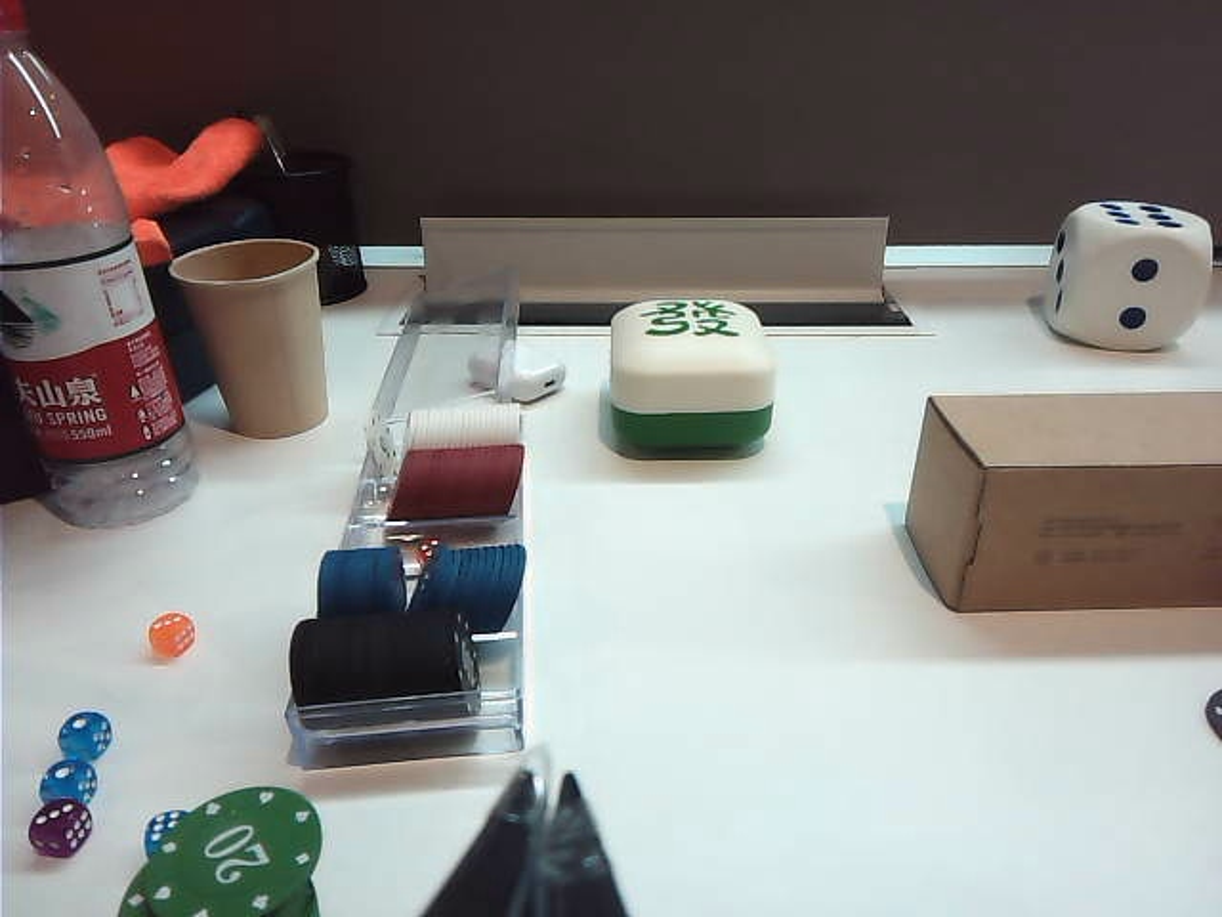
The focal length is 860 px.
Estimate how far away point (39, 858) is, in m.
0.26
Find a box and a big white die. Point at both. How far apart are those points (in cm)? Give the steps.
Box: pixel (1051, 501), depth ≈ 32.8 cm
Big white die: pixel (1131, 266), depth ≈ 55.5 cm
Gap across the image ≈ 21.3 cm
Depth gap = 55.5 - 32.8 = 22.7 cm
Total distance = √(gap across the image² + depth gap²) = √(21.3² + 22.7²) = 31.1 cm
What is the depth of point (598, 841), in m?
0.26
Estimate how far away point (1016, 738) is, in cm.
29.6
